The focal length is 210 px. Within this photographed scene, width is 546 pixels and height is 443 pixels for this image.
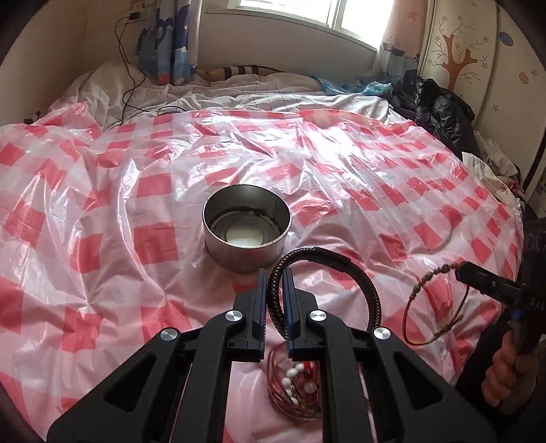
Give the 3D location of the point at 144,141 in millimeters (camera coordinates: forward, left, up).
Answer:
(394, 289, 185)

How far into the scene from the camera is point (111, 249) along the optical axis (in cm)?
20.0

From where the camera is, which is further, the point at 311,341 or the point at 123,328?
the point at 123,328

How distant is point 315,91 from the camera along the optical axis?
878 mm

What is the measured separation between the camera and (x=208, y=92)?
0.690m

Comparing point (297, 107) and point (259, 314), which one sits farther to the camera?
point (297, 107)

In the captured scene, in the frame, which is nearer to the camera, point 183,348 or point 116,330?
point 183,348

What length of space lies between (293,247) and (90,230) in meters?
0.284

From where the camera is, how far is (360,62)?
99.9 centimetres

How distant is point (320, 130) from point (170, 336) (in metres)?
0.610

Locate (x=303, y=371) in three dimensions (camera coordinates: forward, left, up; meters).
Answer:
(0.140, -0.027, -0.123)

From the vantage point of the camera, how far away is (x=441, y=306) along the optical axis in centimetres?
19.1

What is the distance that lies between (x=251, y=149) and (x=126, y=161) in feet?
0.853

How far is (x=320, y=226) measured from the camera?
0.917 ft

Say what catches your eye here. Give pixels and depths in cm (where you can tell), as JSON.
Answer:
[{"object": "black bracelet", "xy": [328, 269]}, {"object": "metal tin", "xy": [246, 228], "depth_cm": 26.2}, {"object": "cord bracelet", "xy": [431, 307]}, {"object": "bed", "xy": [102, 204], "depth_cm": 24.2}]

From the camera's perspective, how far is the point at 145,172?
0.304m

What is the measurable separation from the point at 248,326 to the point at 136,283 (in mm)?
182

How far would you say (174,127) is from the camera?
457 millimetres
